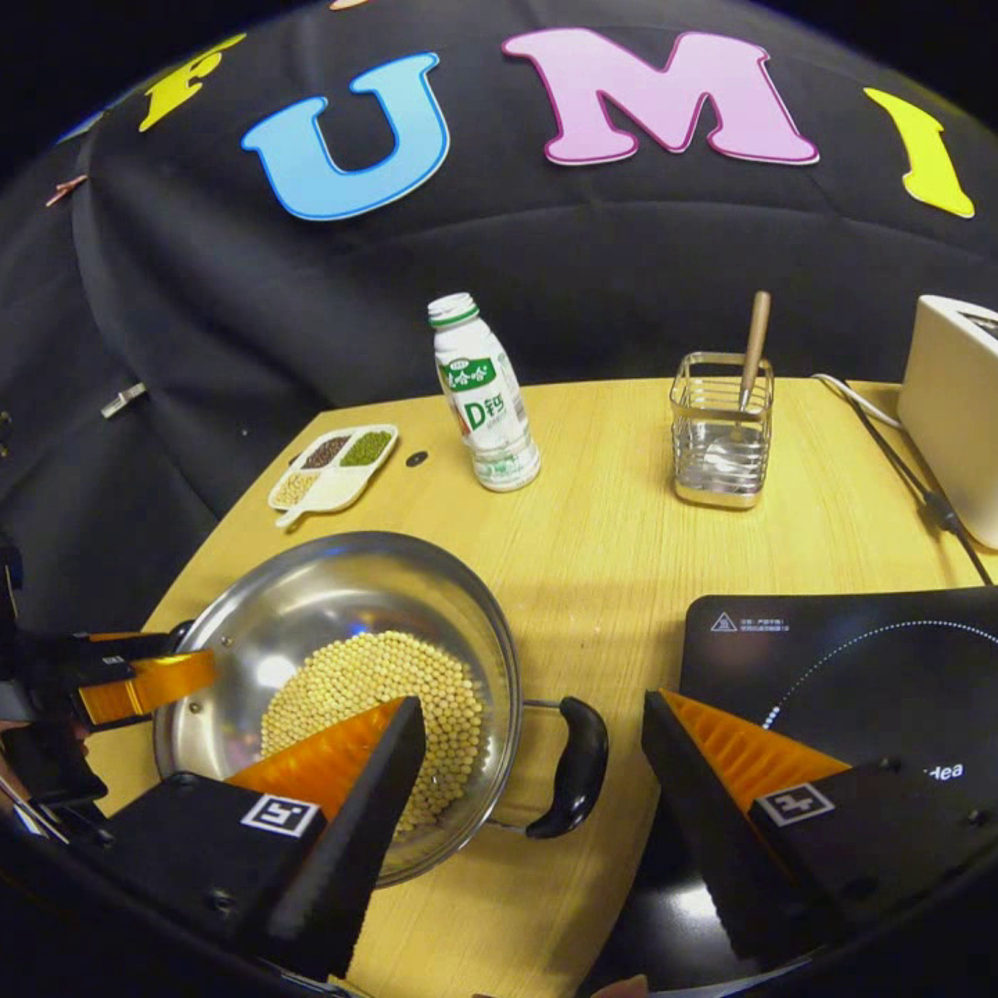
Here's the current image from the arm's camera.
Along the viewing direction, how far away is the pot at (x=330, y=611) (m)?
The pot at (x=330, y=611) lies at roughly 0.311 m from the camera.
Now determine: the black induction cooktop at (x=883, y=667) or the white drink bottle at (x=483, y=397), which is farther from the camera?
Of the black induction cooktop at (x=883, y=667) and the white drink bottle at (x=483, y=397), the one with the larger depth is the white drink bottle.
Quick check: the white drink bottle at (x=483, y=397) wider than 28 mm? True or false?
true
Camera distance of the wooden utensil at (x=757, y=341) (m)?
The estimated depth of the wooden utensil at (x=757, y=341) from the camera is 0.317 m.
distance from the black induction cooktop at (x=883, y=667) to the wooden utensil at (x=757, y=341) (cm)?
The vector from the black induction cooktop at (x=883, y=667) to the wooden utensil at (x=757, y=341) has a length of 29.7 cm.
